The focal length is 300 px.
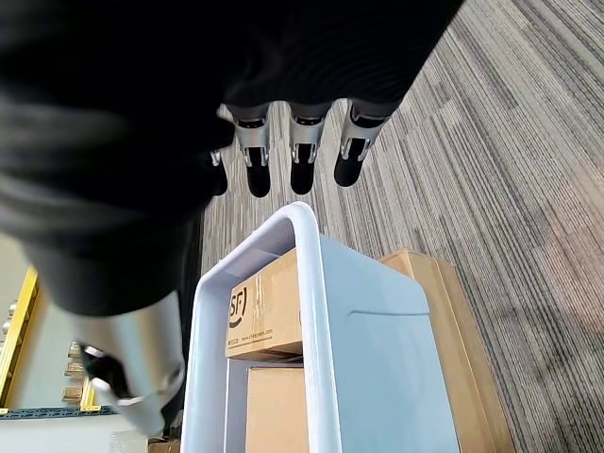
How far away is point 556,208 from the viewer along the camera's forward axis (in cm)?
45.3

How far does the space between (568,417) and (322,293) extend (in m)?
0.41

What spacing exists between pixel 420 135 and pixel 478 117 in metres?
0.12

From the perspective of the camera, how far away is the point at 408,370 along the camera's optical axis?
35.1cm

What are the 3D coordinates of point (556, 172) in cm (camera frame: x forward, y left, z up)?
(46.2, -41.8, 10.7)

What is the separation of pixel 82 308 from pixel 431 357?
434 mm

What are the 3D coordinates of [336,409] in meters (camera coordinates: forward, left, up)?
(0.239, -0.039, -0.135)

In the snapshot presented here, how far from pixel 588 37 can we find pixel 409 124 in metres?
0.32

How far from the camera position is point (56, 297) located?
61mm

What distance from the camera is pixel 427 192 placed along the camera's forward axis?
0.63 metres

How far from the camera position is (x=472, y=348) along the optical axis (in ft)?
1.55

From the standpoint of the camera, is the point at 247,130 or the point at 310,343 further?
the point at 310,343

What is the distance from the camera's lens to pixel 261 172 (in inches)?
6.71

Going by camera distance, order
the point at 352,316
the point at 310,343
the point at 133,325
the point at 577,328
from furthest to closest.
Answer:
the point at 577,328 → the point at 352,316 → the point at 310,343 → the point at 133,325

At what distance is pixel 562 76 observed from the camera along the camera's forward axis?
47.5cm

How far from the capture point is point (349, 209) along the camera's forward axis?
2.659 ft

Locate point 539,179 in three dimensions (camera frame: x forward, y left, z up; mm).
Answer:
(478, -405, 98)

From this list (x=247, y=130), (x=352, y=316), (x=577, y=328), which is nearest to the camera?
(x=247, y=130)

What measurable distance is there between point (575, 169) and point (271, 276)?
1.578 ft

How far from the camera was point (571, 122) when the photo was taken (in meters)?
0.46

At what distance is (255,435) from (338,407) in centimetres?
26.0

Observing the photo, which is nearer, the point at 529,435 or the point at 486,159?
the point at 529,435

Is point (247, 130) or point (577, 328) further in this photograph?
point (577, 328)
